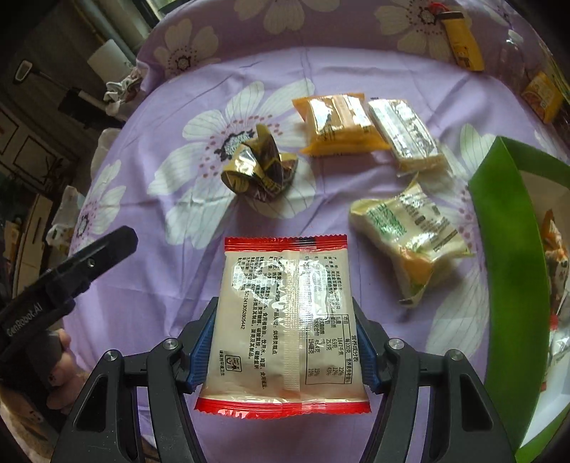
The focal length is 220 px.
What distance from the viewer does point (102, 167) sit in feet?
1.052

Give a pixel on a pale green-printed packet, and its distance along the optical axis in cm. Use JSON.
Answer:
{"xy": [410, 232], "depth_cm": 13.7}

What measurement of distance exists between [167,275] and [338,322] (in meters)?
0.182

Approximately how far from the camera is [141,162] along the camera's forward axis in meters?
0.275

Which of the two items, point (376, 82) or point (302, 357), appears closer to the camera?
point (302, 357)

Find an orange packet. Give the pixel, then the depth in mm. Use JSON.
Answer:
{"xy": [338, 125], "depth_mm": 176}

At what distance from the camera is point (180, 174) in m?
0.244

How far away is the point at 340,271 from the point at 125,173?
36.3 centimetres

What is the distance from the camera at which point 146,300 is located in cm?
19.7

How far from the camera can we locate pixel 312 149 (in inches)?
7.38

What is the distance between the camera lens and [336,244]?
0.106 m

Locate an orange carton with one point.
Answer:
(542, 94)

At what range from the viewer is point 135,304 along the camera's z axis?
19.8cm

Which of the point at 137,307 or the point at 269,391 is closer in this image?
the point at 269,391

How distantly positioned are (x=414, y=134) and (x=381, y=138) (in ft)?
0.128

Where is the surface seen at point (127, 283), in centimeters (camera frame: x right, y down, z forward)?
(-18.5, 4.8, 21.1)

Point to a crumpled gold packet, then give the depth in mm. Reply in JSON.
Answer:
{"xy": [257, 167], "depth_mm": 161}

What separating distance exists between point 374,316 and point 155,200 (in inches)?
10.57

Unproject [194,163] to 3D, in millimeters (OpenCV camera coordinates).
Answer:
(-110, -99, 244)

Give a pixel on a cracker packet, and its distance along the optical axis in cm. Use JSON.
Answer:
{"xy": [403, 132], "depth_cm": 17.3}

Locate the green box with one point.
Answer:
[506, 228]

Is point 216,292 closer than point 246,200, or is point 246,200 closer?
point 216,292

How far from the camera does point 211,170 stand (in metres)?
0.234
